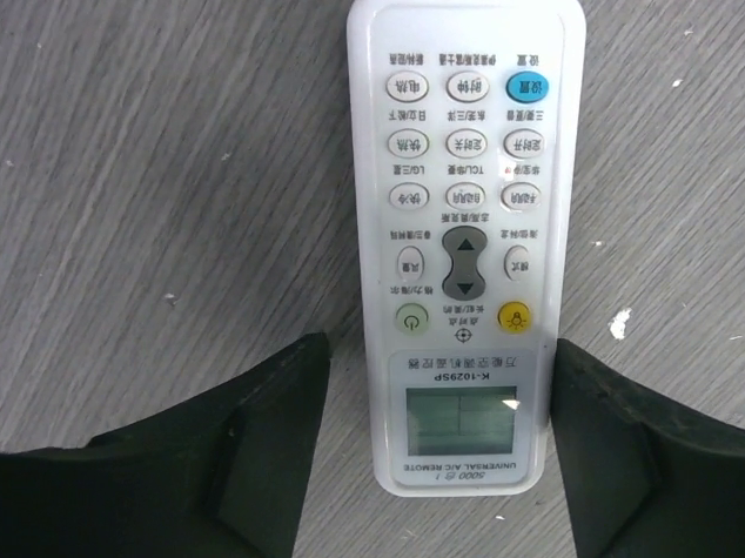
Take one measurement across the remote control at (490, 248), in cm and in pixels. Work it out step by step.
True size ≈ 4.8 cm
Opposite edges: (360, 248), (564, 248)
Size in pixels = 564 - 360 = 204 px
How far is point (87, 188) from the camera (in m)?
0.131
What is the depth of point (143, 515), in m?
0.058
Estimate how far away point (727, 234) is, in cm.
14.3
